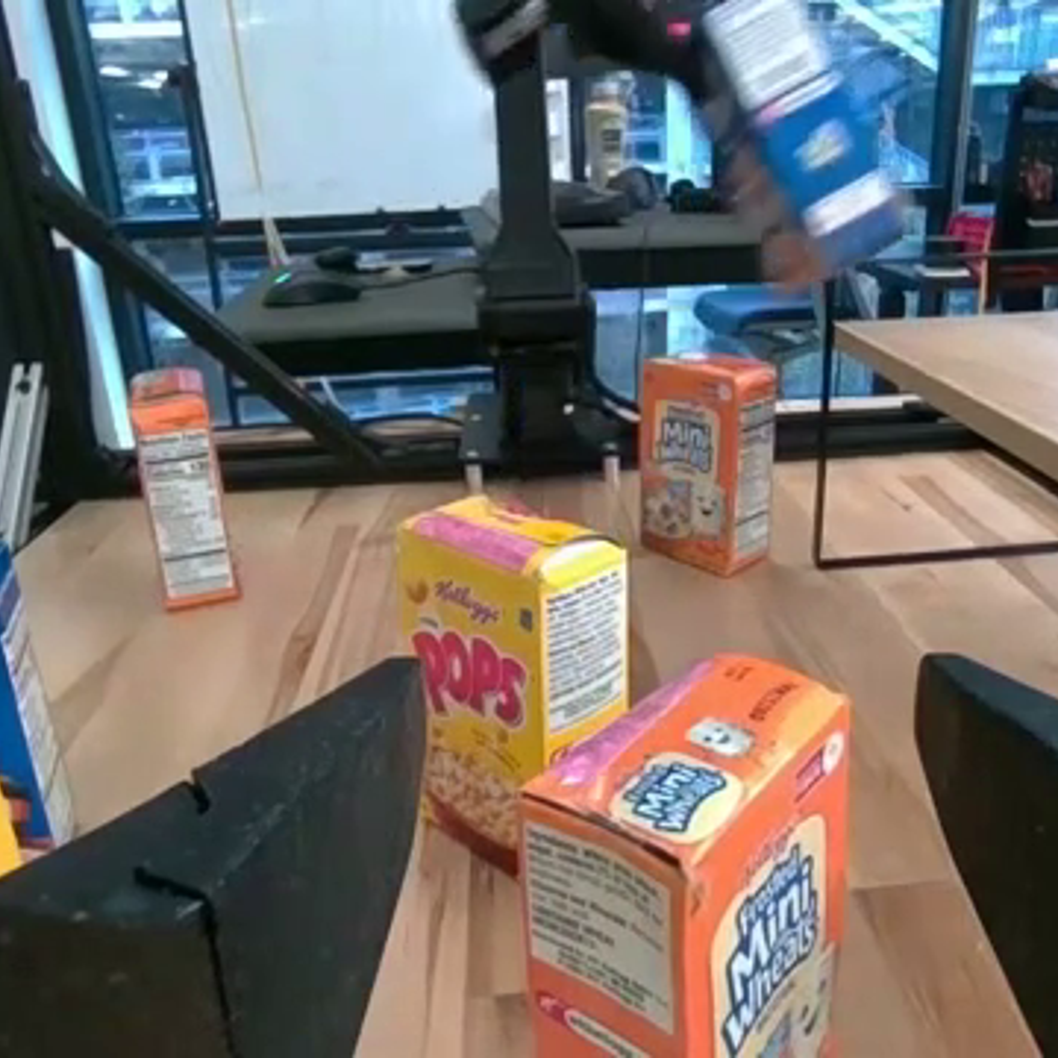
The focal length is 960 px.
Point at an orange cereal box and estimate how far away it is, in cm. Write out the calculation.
Position in the image: (171, 415)
Edge pixels: (163, 372), (201, 604)
Span in the image = √((201 - 163)² + (604 - 372)²) = 235 px
Real span ≈ 13.4 cm
Depth = focal length × real span / span in the image = 960 × 13.4 / 235 = 54.7 cm
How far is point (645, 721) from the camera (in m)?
0.210
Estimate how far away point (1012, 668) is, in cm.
46.5
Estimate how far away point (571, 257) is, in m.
0.708
